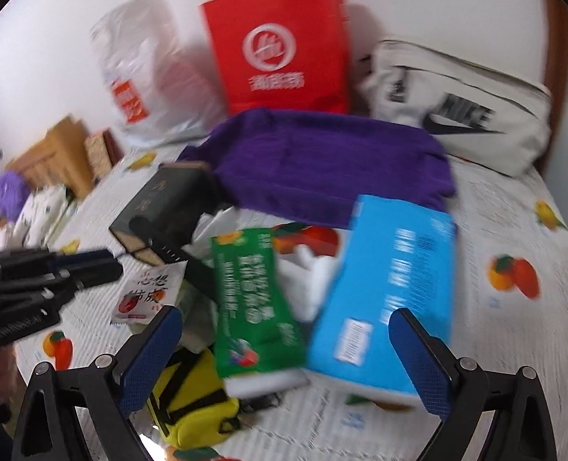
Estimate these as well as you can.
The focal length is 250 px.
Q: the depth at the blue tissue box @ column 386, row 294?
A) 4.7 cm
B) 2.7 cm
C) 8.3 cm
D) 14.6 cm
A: D
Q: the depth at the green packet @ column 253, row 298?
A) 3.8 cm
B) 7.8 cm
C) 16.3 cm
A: C
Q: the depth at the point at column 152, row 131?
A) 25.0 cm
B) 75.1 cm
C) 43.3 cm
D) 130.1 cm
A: C
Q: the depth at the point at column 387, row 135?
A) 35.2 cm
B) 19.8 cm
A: A
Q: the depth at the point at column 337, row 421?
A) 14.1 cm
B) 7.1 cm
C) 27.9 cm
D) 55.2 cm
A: A
